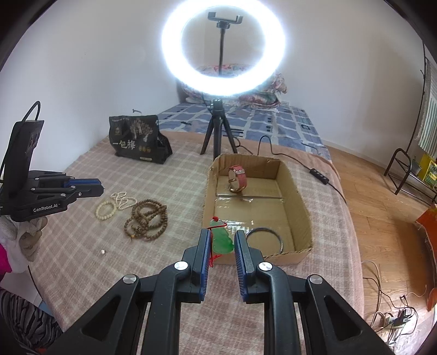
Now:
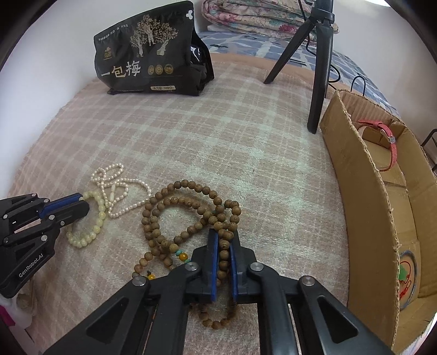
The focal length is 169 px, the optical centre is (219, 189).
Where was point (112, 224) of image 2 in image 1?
[119, 212]
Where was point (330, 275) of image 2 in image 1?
[199, 231]
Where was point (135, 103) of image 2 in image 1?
[132, 165]
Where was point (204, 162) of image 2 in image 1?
[158, 193]
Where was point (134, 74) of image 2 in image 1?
[131, 148]
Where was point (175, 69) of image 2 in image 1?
[151, 150]
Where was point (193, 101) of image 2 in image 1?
[159, 167]
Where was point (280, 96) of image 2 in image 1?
[203, 162]
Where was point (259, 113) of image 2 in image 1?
[187, 172]
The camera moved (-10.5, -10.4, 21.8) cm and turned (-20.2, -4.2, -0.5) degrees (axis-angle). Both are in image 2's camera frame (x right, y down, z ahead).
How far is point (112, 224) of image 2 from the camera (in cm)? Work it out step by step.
Match in image 1: (119, 212)
Lens distortion: too large to triangulate
Depth ~ 12.8 cm
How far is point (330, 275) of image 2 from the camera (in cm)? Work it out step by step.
Match in image 1: (199, 231)
Lens distortion: too large to triangulate
Depth ~ 10.1 cm
